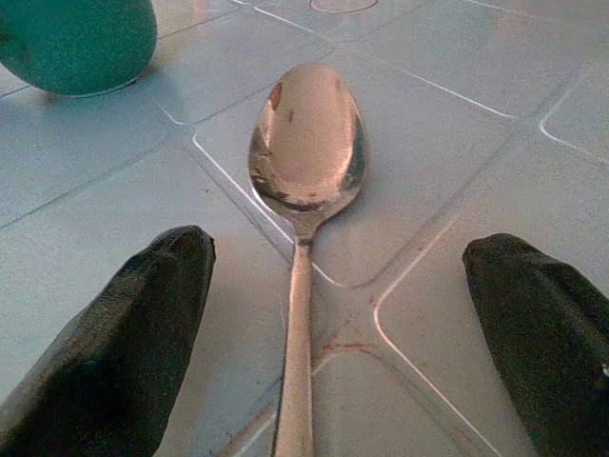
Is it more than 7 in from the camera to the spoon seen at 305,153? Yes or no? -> No.
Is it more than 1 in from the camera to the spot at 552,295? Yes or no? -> Yes.
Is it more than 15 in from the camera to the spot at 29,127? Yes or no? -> No.
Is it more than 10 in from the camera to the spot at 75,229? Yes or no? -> No.
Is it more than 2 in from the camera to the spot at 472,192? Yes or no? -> Yes.
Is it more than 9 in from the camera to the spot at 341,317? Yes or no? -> No.
